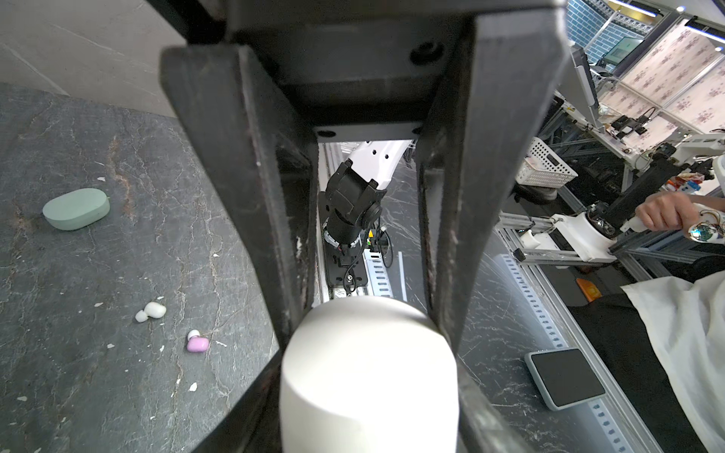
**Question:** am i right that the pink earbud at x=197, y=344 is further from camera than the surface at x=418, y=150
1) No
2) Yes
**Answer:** 2)

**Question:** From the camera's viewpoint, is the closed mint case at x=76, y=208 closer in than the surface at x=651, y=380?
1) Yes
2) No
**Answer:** 1)

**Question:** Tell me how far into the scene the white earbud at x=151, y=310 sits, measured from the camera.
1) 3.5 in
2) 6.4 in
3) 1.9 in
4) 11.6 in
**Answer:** 4)

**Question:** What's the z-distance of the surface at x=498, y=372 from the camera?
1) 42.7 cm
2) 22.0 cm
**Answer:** 1)

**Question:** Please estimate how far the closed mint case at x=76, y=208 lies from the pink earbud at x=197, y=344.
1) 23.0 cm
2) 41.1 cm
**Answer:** 1)

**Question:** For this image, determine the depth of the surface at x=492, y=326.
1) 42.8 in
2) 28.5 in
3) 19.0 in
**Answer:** 3)

